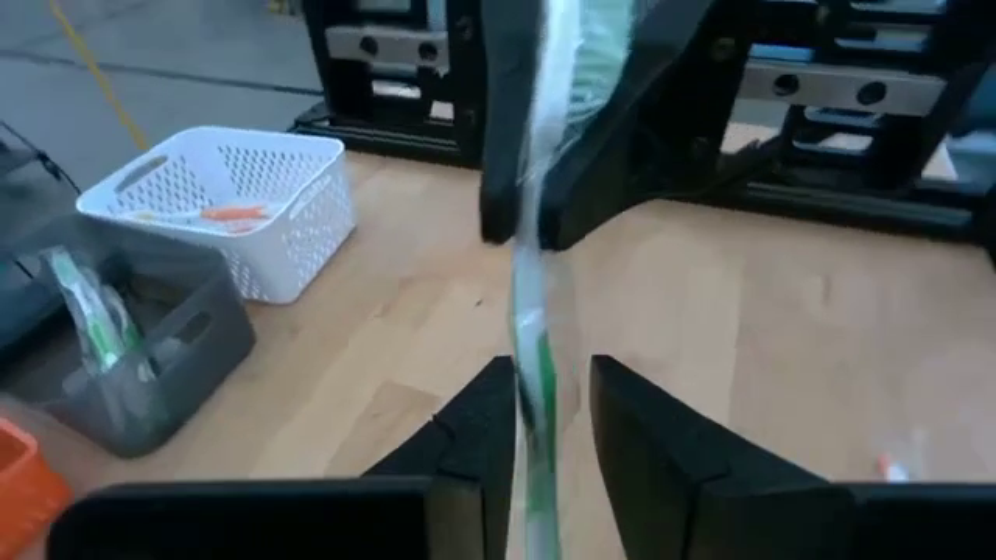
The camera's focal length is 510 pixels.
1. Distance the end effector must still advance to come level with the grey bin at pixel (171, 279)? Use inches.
12.3 inches
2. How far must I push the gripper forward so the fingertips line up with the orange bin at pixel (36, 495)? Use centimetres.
13.9 centimetres
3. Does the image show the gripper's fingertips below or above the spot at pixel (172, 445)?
above
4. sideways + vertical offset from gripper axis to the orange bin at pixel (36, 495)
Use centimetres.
left 28.7 centimetres, down 16.3 centimetres
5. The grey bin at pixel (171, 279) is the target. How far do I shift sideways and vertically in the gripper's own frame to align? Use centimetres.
left 29.8 centimetres, down 8.8 centimetres
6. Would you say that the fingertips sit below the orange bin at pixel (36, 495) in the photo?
no
